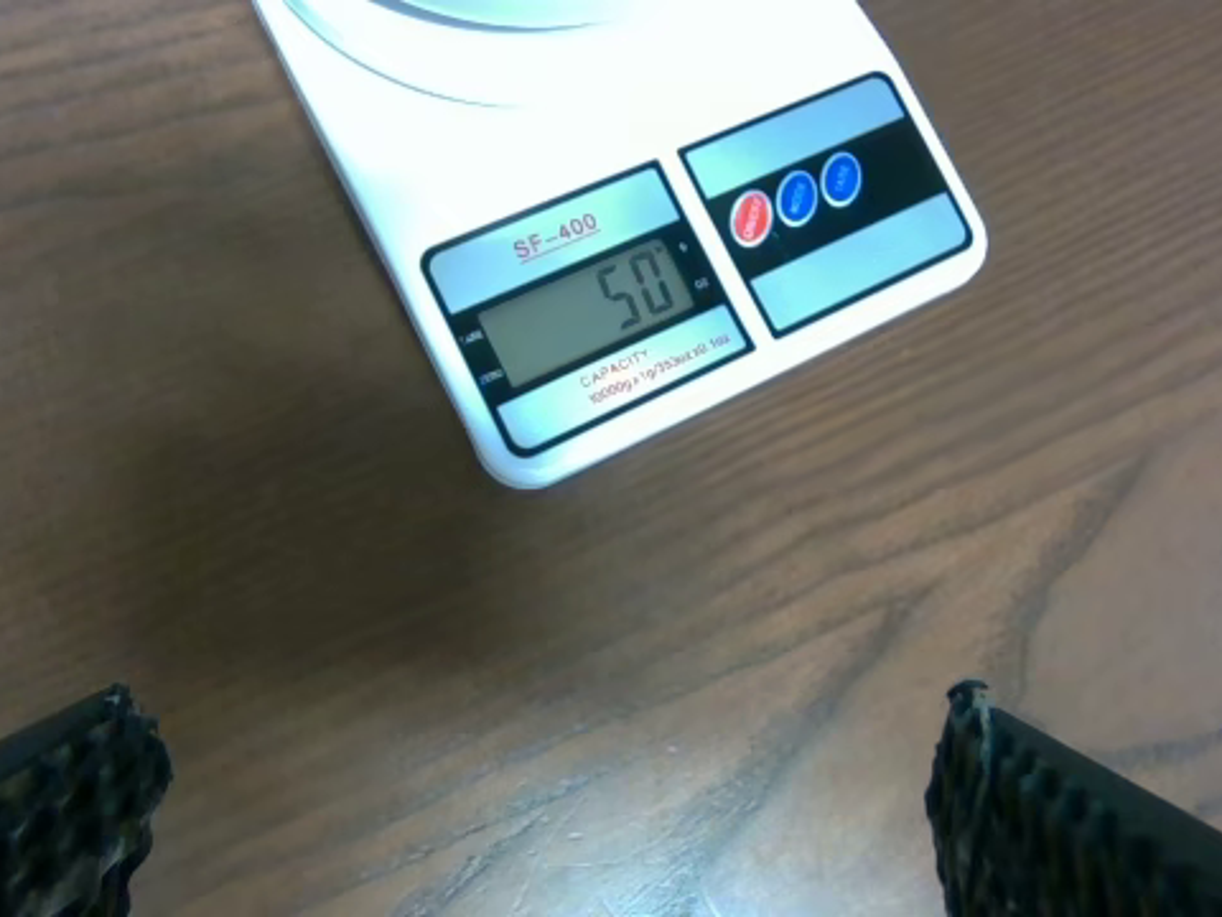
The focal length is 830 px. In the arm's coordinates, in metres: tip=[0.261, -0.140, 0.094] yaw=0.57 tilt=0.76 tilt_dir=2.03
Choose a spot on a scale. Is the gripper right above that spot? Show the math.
Scale: pixel (658, 192)
Going straight down, the gripper lands at: (502, 734)
Offset right in the picture: about 0.034 m
Offset up in the picture: about 0.131 m
Picture right, in the arm's axes = (cos(yaw), sin(yaw)) = (cos(0.57), sin(0.57)) = (0.842, 0.540)
Picture up, in the arm's axes = (-sin(yaw), cos(yaw)) = (-0.540, 0.842)
Move = offset right * picture right + offset up * picture up = 0.034 * (0.842, 0.540) + 0.131 * (-0.540, 0.842) = (-0.042, 0.129) m
New position = tip + move = (0.261, -0.140) + (-0.042, 0.129) = (0.219, -0.011) m
Length of the move = sqrt((-0.042)^2 + 0.129^2) = 0.136 m
Lined up (within 0.02 m)? 0.136 >= 0.02, so no
